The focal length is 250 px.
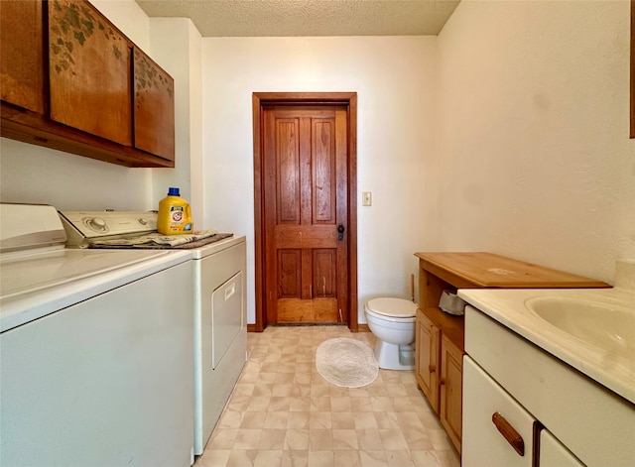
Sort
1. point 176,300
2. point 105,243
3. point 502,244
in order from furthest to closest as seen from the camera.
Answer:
point 502,244
point 105,243
point 176,300

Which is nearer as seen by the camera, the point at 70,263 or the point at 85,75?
the point at 70,263

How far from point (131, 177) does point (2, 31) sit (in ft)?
3.56

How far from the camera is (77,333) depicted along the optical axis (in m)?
0.53

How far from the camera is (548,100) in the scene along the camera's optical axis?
1.08 meters

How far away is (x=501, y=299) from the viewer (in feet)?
2.40

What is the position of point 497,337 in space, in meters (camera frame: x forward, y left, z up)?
(0.67, -0.48, -0.28)

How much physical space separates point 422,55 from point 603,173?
5.89 ft

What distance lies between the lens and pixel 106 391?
0.60m

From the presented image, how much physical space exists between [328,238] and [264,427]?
4.74 feet

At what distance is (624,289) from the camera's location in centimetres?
79

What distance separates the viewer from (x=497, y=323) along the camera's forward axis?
67 cm

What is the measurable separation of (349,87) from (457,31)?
0.83 m

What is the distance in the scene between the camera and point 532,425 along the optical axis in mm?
542

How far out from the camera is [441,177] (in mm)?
2061

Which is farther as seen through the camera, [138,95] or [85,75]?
[138,95]

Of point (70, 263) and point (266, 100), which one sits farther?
point (266, 100)

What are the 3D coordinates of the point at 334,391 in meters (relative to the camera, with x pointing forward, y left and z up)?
(1.47, -0.10, -0.92)

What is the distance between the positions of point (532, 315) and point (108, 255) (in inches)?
52.3

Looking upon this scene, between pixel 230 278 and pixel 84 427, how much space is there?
0.90 metres

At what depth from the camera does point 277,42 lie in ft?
6.89

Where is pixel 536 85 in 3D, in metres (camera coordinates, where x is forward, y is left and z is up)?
(1.13, -0.98, 0.67)

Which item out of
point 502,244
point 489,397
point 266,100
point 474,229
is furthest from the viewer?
point 266,100
